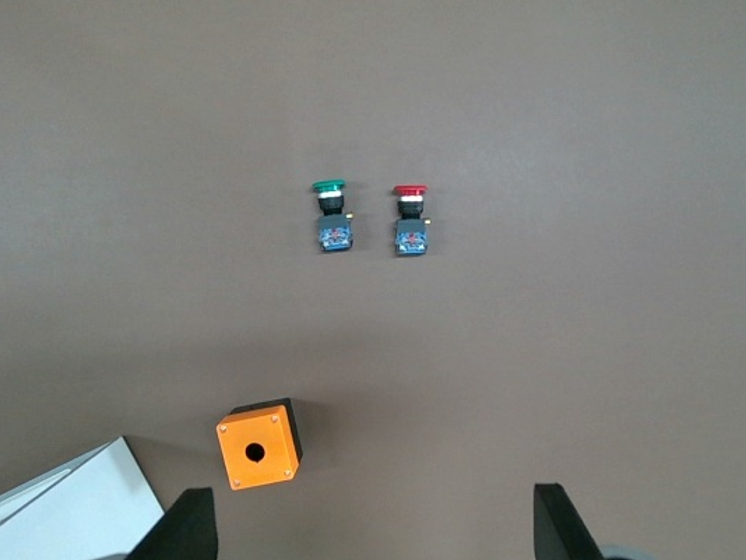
**Question:** Give me the width of the orange box seen at 257,436, please. Use centimetres. Digits only.
**Answer:** 8.4

